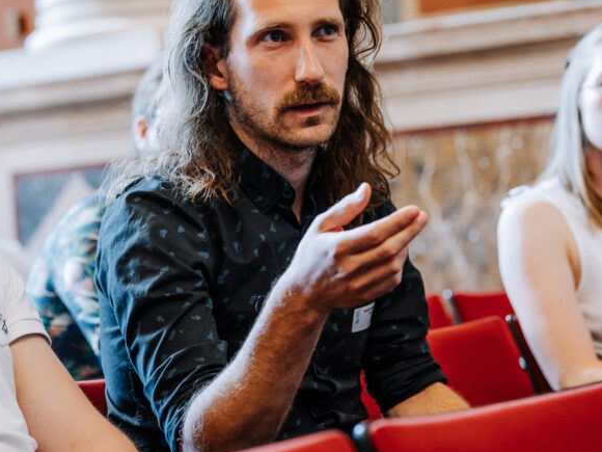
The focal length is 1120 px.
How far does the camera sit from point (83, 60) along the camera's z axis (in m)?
4.53

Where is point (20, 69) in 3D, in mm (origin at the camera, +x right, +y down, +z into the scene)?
(-1192, -665, 4685)

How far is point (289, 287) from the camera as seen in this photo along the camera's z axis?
143cm

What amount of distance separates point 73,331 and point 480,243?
2.08m

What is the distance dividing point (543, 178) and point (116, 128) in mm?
2186

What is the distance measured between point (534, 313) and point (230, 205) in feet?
2.85

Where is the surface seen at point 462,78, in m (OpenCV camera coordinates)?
(0.60, -0.54, 4.12)

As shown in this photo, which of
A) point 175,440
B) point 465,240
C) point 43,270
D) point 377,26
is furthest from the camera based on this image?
point 465,240

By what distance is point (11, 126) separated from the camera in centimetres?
463

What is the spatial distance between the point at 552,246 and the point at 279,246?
860 millimetres

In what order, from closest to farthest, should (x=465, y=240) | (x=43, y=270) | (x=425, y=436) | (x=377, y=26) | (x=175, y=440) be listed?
(x=425, y=436), (x=175, y=440), (x=377, y=26), (x=43, y=270), (x=465, y=240)

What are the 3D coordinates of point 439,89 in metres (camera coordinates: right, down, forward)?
(0.51, -0.51, 4.15)

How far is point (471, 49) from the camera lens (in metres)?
4.08

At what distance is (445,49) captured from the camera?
4.09m

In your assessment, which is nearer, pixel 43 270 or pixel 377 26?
pixel 377 26

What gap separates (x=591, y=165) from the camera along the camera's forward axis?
2626 millimetres

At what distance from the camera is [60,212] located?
4.60 metres

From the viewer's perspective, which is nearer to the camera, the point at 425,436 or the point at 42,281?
the point at 425,436

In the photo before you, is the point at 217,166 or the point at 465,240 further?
the point at 465,240

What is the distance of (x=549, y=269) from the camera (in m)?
2.38

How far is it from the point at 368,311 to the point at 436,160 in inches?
93.4

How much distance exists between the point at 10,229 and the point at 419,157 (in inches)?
70.4

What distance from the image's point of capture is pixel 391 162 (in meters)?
2.03
